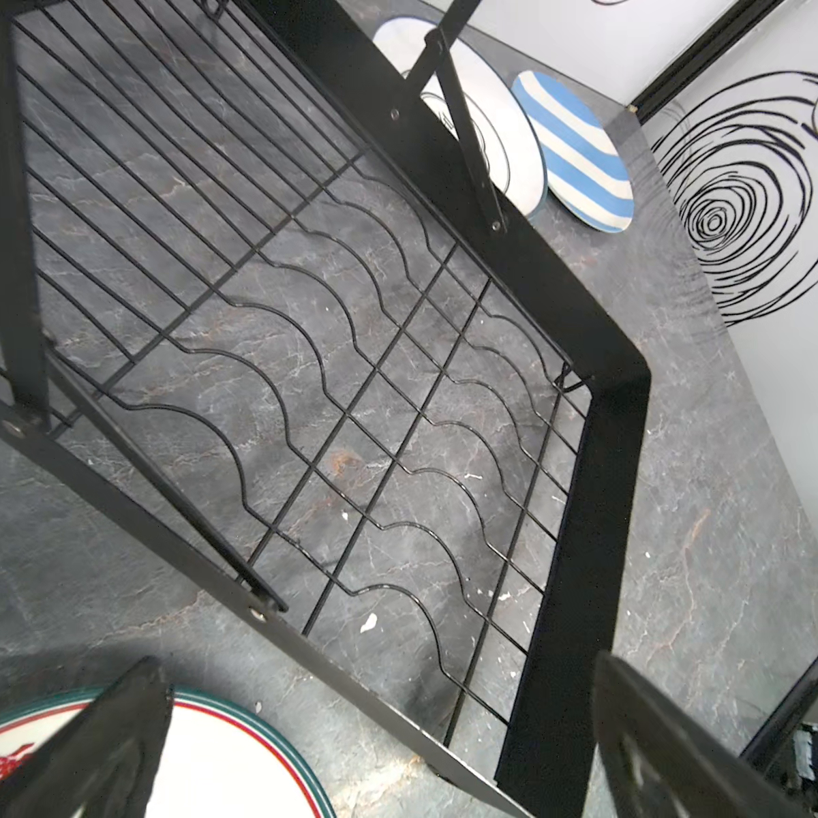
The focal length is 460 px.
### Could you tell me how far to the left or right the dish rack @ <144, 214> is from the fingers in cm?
left: 12.3 cm

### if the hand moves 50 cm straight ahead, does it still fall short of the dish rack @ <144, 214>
no

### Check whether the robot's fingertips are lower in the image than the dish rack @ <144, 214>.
yes

